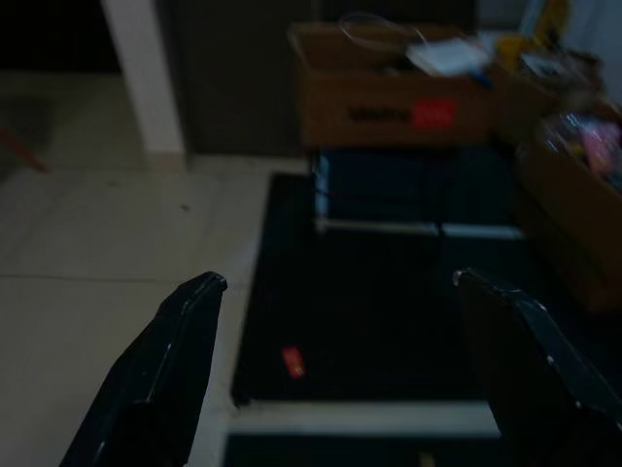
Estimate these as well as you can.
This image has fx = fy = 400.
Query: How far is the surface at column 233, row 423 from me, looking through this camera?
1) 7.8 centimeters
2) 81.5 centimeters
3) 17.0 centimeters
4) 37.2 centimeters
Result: 2) 81.5 centimeters
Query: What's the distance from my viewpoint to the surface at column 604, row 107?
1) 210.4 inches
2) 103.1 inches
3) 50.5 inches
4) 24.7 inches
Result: 3) 50.5 inches
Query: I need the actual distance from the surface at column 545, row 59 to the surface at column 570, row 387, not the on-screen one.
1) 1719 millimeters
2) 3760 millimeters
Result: 1) 1719 millimeters
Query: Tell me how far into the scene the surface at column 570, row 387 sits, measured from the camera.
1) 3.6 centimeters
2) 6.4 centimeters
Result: 2) 6.4 centimeters
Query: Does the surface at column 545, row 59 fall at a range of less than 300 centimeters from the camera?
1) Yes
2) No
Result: 1) Yes
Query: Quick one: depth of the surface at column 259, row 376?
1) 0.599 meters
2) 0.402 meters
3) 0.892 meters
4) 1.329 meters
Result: 3) 0.892 meters
